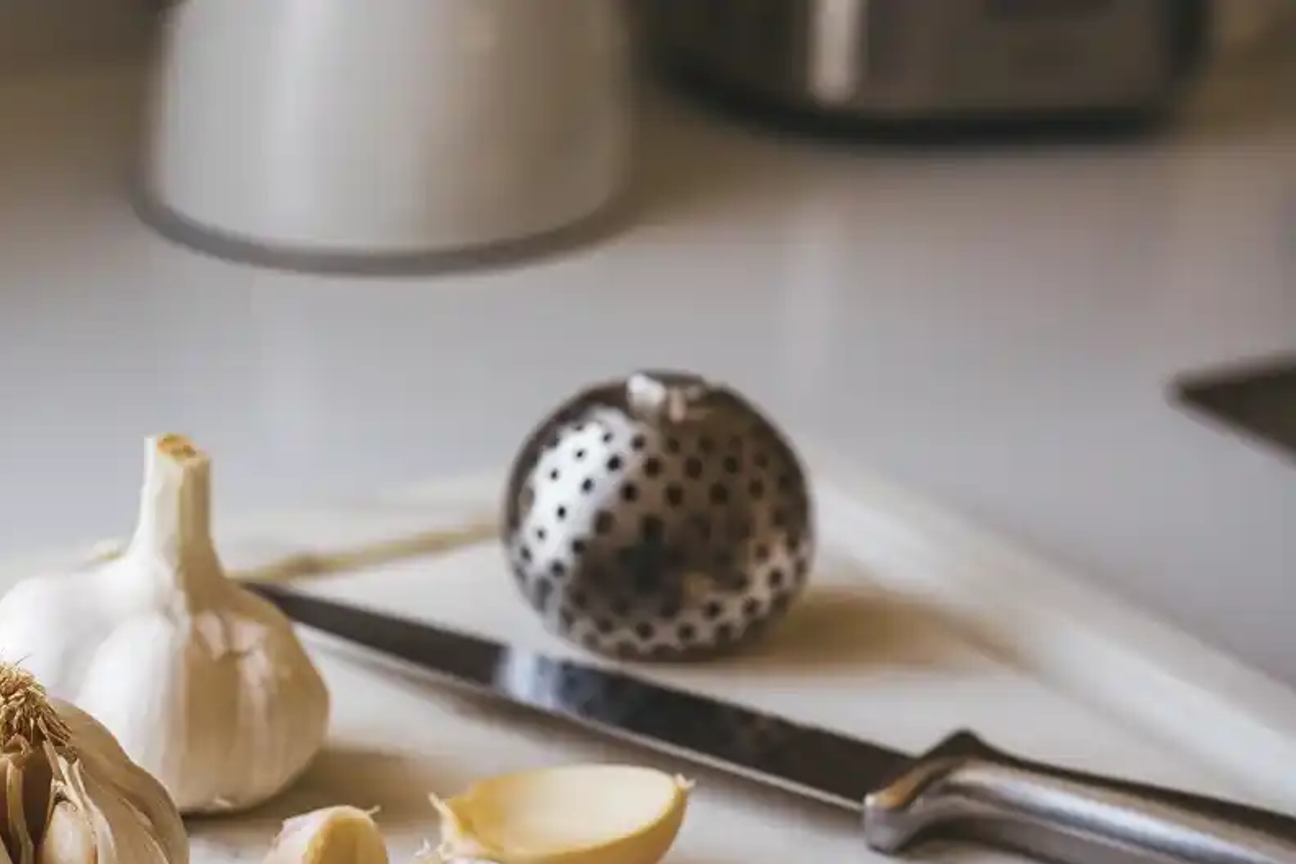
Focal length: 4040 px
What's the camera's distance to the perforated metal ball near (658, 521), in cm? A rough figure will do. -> 60 cm
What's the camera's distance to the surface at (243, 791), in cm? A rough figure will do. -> 56 cm
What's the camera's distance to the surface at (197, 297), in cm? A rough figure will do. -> 80 cm
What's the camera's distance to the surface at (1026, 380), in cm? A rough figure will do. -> 77 cm
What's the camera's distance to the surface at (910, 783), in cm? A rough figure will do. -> 56 cm
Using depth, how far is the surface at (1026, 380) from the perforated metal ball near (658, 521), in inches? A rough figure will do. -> 7 in
